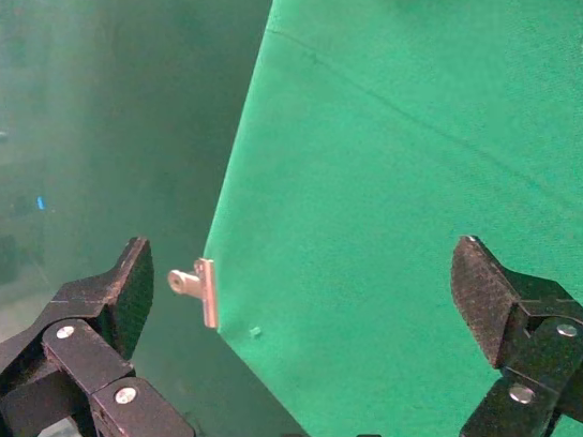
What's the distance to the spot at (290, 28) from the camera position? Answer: 310 mm
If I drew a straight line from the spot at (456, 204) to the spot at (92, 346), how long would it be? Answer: 223 mm
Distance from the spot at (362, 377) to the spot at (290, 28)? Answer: 261 mm
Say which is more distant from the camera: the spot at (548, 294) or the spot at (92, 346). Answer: the spot at (548, 294)
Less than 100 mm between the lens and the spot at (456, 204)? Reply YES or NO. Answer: NO
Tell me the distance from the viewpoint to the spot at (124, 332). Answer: 125 mm
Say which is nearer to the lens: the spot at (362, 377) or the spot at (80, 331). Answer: the spot at (80, 331)
